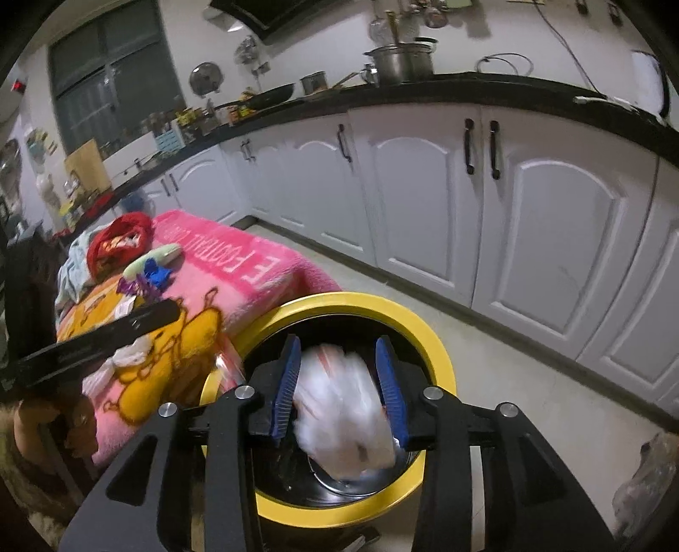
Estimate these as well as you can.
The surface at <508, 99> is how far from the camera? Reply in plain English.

Around 30.9 centimeters.

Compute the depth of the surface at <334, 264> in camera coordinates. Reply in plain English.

Depth: 123.3 centimeters.

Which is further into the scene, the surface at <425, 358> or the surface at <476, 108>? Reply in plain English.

The farther one is the surface at <476, 108>.

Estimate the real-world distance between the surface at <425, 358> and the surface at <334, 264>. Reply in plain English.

I get 100.4 centimeters.

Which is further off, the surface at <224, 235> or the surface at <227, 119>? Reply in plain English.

The surface at <227, 119>, by depth.

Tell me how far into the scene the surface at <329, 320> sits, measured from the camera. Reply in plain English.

Close to 33.6 centimeters.

